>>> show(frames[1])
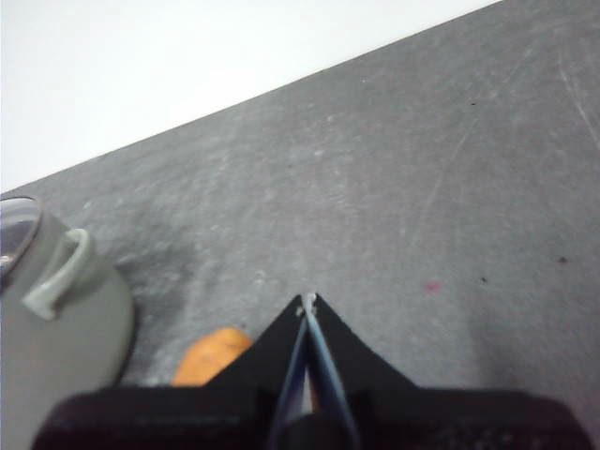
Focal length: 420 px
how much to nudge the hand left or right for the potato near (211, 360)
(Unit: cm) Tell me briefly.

Maybe 6.1 cm to the left.

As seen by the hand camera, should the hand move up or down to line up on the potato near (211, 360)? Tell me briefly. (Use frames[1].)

Nudge it down.

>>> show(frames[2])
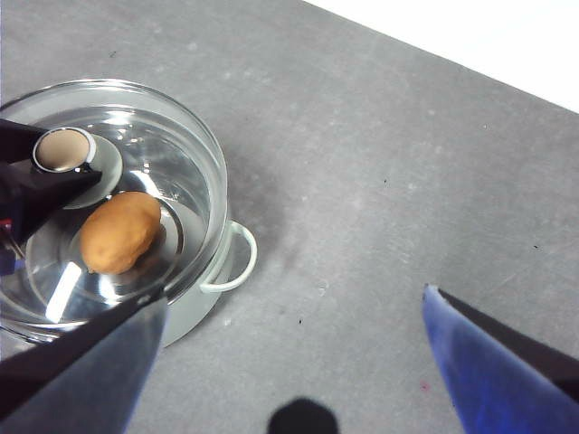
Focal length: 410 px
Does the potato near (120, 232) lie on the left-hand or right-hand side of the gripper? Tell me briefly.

Easy: left.

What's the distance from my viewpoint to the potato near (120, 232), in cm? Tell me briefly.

40.1 cm from the camera.

